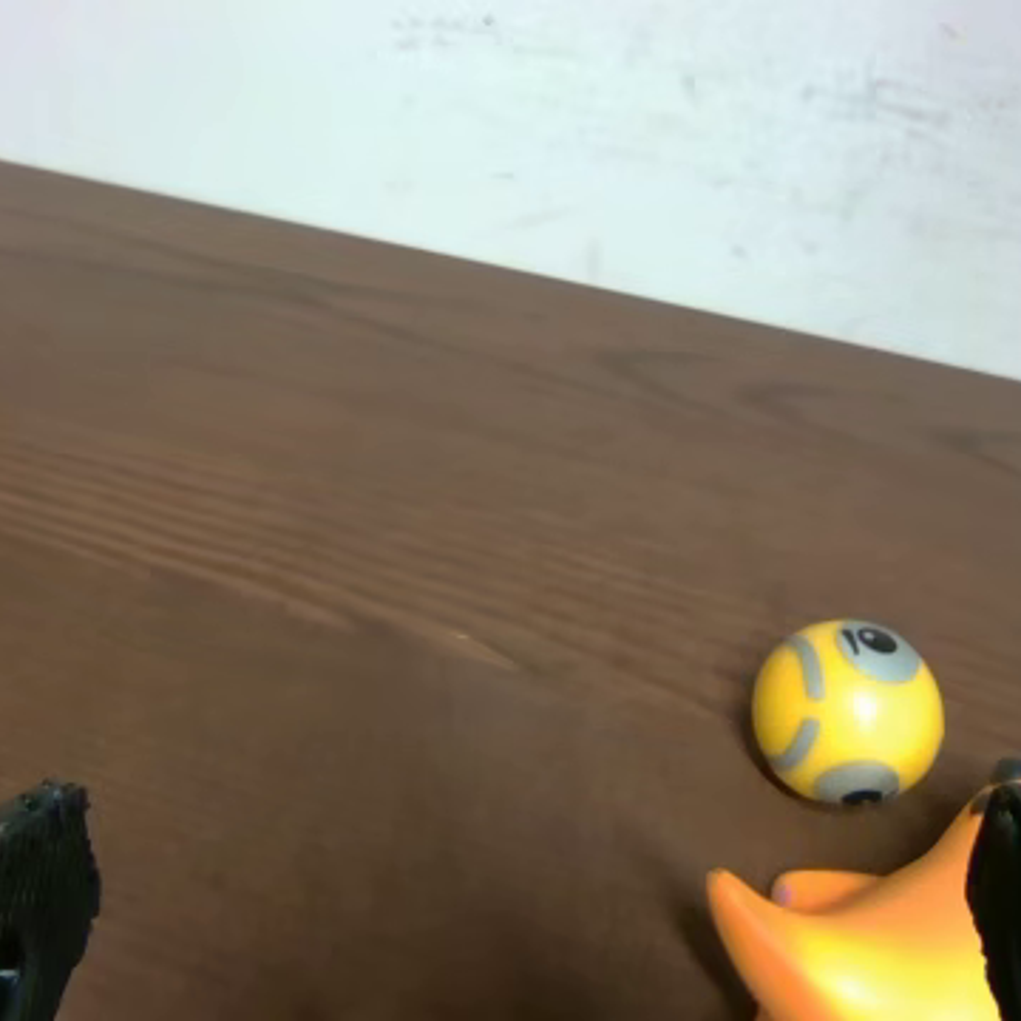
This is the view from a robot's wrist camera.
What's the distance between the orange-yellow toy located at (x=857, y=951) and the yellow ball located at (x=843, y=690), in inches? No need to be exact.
3 in

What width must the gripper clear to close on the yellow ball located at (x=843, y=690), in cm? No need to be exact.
6 cm

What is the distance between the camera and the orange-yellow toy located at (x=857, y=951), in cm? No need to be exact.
20 cm

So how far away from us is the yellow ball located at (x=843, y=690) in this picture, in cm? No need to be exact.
27 cm

